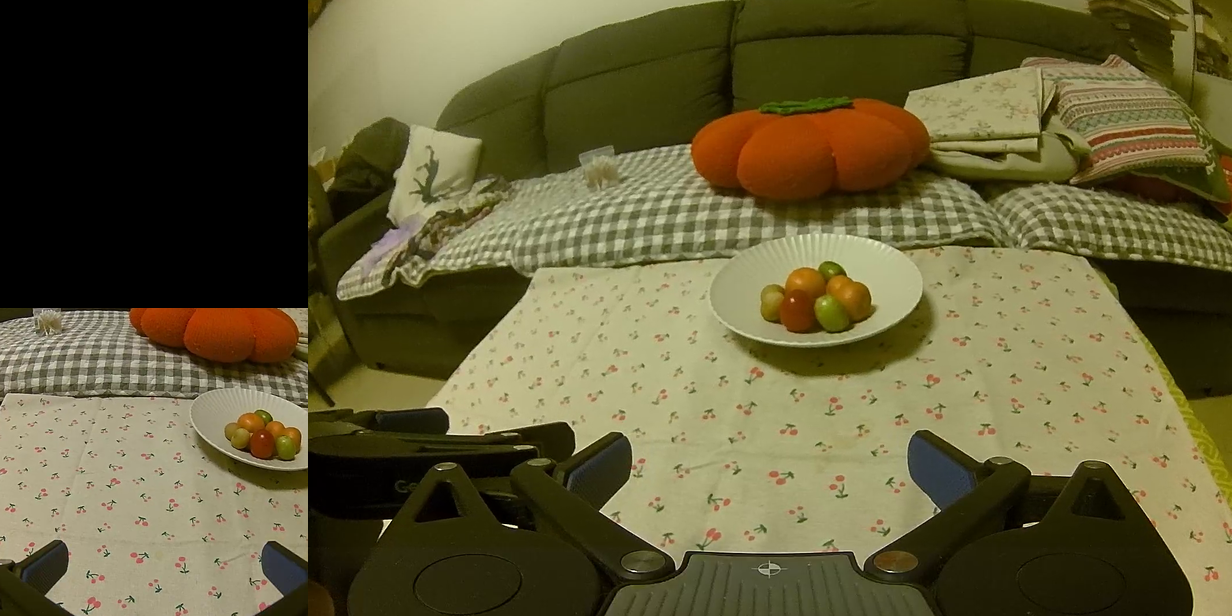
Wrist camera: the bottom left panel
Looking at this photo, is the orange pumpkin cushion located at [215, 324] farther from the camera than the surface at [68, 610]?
yes
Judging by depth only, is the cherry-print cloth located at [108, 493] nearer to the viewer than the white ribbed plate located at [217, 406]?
yes
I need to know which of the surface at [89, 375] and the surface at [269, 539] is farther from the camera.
surface at [89, 375]
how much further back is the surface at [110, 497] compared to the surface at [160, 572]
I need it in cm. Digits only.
7.3
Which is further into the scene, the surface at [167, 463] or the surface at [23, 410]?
surface at [23, 410]
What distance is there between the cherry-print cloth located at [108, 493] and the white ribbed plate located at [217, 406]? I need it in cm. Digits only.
22.5
